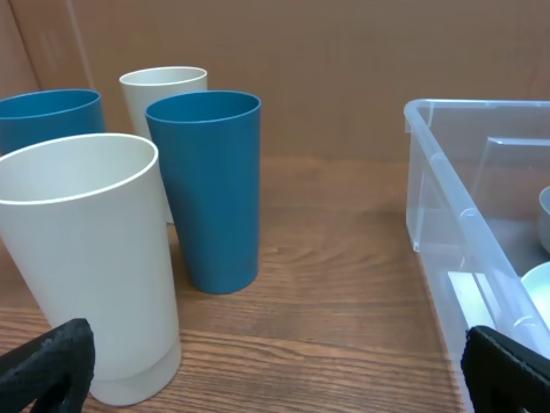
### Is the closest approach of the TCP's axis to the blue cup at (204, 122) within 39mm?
nope

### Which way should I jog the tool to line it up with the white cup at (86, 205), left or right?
left

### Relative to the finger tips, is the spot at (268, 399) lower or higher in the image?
lower

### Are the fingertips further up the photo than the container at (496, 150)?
nope

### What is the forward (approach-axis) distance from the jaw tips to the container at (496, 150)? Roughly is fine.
about 313mm

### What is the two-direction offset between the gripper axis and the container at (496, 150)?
226mm right and 50mm down

